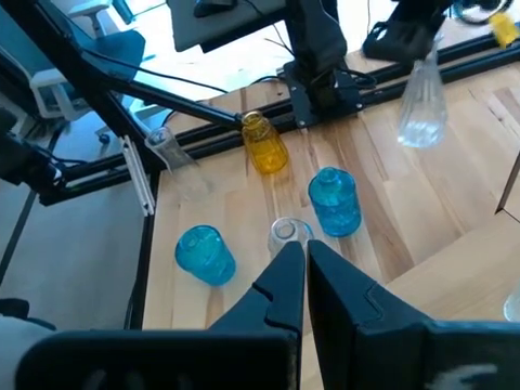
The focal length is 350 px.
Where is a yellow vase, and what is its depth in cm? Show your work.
Pixel: (267, 150)
Edge pixels: (248, 112), (277, 171)
Size in pixels = √((277 - 248)² + (171 - 112)²) = 66 px
Actual size ≈ 11.4 cm
Depth = focal length × actual size / size in pixels = 350 × 11.4 / 66 = 60.5 cm
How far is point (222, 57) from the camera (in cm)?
235.2
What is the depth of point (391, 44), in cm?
33.8
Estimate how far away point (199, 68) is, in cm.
236.5
